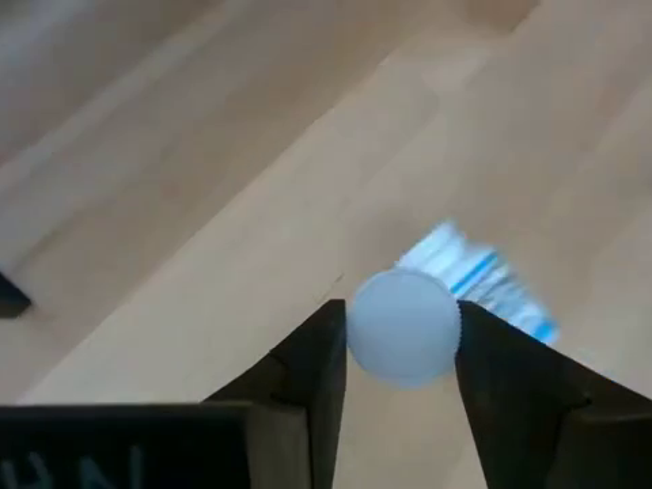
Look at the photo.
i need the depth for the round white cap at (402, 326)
It's about 9.7 cm away.
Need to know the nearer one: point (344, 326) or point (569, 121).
Point (344, 326) is closer to the camera.
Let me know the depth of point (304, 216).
I'd say 24.7 cm.
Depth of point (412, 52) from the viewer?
Close to 27.4 cm.
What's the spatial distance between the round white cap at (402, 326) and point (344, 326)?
About 1.3 cm.
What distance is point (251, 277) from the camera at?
Point (251, 277) sits about 23.7 cm away.
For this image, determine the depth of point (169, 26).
Point (169, 26) sits about 25.6 cm away.
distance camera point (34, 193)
It's roughly 23.1 cm from the lens.
